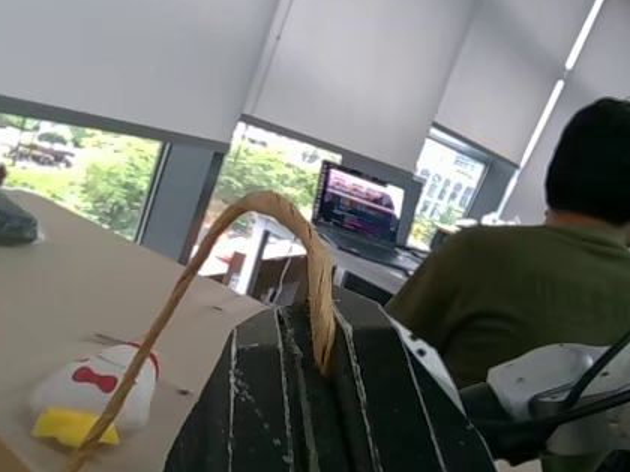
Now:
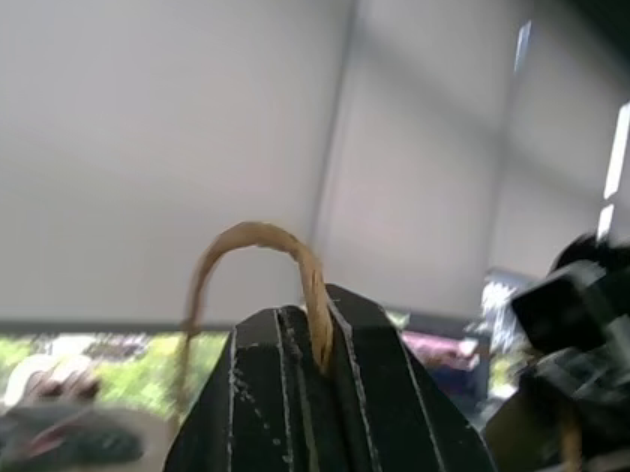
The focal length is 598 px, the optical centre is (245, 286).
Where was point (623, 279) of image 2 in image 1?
moved
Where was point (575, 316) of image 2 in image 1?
moved
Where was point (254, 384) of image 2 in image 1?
on the gripper
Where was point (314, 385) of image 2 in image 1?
on the gripper
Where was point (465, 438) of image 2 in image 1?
on the gripper
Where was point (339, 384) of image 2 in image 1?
on the gripper
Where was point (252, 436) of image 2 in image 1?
on the gripper
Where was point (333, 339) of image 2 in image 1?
on the gripper
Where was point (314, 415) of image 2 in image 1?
on the gripper
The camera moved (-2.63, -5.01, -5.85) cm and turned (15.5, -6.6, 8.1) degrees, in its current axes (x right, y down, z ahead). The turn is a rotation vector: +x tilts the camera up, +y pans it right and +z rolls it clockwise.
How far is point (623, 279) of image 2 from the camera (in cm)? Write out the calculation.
Match in image 1: it moved, so can't triangulate
Depth by eye ≈ 28.1 cm
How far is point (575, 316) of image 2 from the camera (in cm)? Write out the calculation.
Match in image 1: it moved, so can't triangulate
Depth by eye ≈ 27.1 cm
